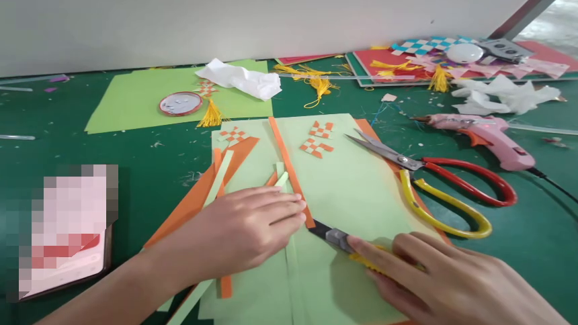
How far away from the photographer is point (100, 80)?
372 millimetres

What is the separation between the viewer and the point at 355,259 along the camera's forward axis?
0.22 m

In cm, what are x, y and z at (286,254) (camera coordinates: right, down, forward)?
(-0.4, 11.9, 22.4)

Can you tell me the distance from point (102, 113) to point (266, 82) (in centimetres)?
29.5

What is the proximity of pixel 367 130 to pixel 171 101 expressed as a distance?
338 millimetres

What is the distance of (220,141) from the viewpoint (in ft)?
0.98

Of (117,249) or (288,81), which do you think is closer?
(117,249)

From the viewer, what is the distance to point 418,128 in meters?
0.33

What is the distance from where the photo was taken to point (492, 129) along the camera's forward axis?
299 millimetres

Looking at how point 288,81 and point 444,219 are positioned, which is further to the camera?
point 288,81

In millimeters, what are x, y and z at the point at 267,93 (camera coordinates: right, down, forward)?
(-39, -162, 346)

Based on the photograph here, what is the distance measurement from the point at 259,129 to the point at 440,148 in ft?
0.85

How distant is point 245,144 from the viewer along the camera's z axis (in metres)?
0.30

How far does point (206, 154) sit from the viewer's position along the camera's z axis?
0.29 metres

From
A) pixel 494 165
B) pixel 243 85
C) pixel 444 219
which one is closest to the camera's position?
pixel 444 219

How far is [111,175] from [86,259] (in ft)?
0.37

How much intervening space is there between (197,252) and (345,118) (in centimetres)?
29.7

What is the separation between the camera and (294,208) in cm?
21.5

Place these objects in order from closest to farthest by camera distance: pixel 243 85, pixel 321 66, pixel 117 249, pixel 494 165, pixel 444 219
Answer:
pixel 117 249 < pixel 444 219 < pixel 494 165 < pixel 243 85 < pixel 321 66

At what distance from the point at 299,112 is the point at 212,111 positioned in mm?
148

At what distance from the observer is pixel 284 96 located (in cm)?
36.4

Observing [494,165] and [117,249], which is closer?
[117,249]

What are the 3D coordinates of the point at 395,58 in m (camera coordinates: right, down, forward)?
(0.216, -0.280, 0.409)
